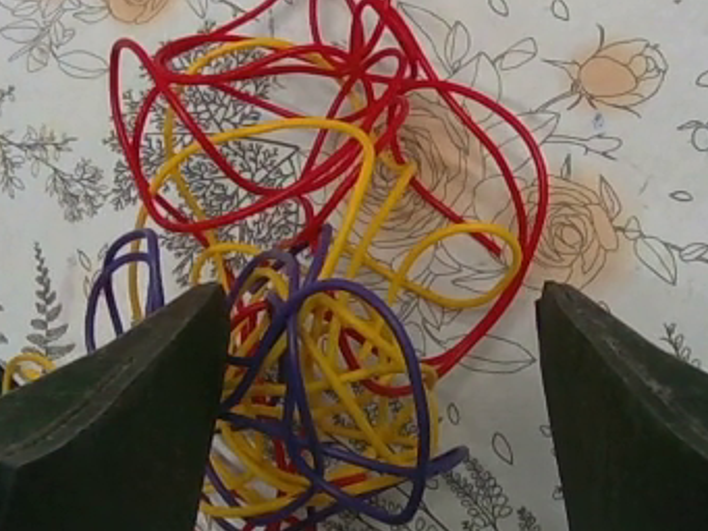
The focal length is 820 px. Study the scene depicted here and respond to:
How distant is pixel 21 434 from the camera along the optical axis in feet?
0.271

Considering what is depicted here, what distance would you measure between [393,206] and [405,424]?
47 millimetres

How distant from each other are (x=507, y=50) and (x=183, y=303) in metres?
0.105

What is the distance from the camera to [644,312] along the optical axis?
17.1 centimetres

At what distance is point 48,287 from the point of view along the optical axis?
237mm

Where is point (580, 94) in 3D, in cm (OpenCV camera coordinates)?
(5.2, -3.9, 18.3)

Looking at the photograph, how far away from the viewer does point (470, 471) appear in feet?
0.594

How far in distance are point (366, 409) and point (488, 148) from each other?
0.216 feet

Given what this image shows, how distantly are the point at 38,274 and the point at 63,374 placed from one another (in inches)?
5.88

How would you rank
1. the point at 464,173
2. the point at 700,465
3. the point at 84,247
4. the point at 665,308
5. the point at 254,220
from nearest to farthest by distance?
the point at 700,465, the point at 665,308, the point at 464,173, the point at 254,220, the point at 84,247

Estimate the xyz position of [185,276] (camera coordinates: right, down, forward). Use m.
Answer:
(-0.044, 0.003, 0.219)

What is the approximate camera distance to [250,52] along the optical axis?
220 millimetres

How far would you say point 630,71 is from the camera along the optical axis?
7.04 inches

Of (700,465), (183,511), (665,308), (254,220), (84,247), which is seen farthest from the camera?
(84,247)

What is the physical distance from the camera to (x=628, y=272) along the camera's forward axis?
0.173 m

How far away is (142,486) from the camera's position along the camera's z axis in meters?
0.101

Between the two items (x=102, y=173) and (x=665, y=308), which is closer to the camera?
(x=665, y=308)

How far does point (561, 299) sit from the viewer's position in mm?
132

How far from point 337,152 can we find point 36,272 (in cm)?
10.4

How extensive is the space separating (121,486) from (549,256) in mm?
114

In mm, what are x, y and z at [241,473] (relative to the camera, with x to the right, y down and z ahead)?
(-26, 48, 196)

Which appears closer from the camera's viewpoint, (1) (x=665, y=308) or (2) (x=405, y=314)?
(1) (x=665, y=308)

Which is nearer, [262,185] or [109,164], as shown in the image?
[262,185]
